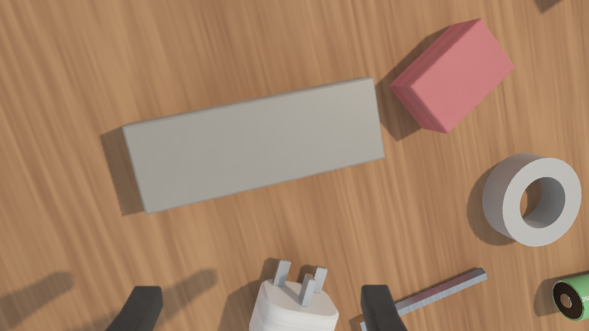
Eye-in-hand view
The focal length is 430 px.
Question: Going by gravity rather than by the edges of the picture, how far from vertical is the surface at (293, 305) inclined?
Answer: 0°

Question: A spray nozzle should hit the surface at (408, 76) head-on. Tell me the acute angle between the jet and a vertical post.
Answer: 90°

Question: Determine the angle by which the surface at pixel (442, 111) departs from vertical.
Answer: 90°

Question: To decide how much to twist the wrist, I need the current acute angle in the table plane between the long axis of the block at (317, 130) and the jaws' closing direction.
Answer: 11°

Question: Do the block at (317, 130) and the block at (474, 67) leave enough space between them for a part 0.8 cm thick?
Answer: yes

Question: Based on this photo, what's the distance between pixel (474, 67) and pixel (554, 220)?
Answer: 11.5 cm

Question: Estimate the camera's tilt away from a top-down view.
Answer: 16°

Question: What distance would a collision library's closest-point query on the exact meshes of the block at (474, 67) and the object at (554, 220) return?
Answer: 5.4 cm

